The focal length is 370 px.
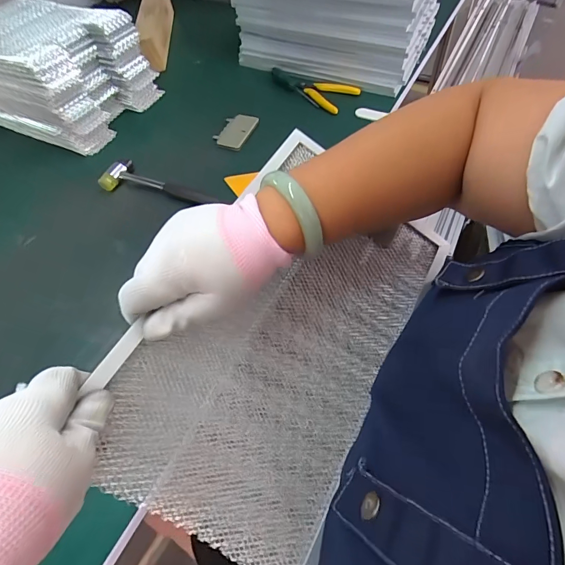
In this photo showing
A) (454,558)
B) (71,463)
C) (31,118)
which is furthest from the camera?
(31,118)

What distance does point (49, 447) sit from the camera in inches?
7.44

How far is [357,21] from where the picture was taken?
1.931 ft

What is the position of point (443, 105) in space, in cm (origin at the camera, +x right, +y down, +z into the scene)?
(12.2, -13.4, 26.8)

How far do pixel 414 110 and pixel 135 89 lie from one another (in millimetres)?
573

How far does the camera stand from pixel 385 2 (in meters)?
0.56

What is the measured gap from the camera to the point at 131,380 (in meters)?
0.26

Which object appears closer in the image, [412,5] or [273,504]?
[273,504]

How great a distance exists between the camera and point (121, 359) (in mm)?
258

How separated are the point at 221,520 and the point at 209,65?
0.79m

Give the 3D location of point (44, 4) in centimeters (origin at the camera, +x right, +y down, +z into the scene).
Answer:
(-43.1, -50.5, 66.2)

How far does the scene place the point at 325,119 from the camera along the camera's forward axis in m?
0.66

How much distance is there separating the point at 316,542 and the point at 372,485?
108 millimetres

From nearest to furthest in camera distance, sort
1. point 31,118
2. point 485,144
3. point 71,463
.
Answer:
point 71,463, point 485,144, point 31,118

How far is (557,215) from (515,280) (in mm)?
55

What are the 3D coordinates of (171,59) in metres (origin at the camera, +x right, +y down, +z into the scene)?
(-0.233, -0.472, 0.765)

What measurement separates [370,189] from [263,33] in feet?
1.96

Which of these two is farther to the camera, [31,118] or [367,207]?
[31,118]

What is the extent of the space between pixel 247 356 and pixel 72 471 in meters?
0.14

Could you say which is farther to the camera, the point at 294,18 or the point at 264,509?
the point at 294,18

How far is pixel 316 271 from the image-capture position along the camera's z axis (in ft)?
1.11

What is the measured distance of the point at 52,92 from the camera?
546 millimetres

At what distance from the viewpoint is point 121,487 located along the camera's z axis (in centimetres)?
25.4
